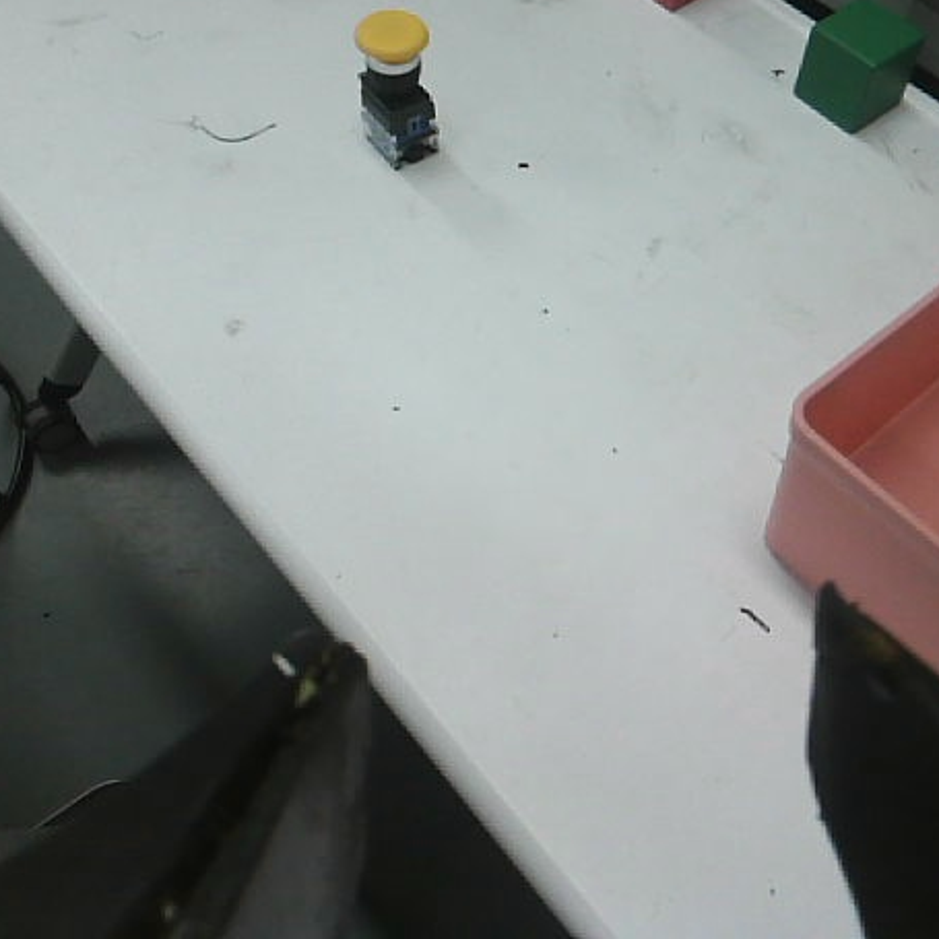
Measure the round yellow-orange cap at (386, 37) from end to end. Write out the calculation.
Real size: about 3.6 cm
Edges: (355, 37), (428, 37)
Size in pixels = 428 - 355 = 73 px
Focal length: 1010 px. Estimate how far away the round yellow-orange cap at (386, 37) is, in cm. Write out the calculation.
Depth = focal length * real size / size in pixels = 1010 * 3.6 / 73 = 49.8 cm
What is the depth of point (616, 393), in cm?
50.2
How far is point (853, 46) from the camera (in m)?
0.581
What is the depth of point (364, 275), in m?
0.531
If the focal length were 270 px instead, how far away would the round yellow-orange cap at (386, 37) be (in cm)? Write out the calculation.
Depth = focal length * real size / size in pixels = 270 * 3.6 / 73 = 13.3 cm
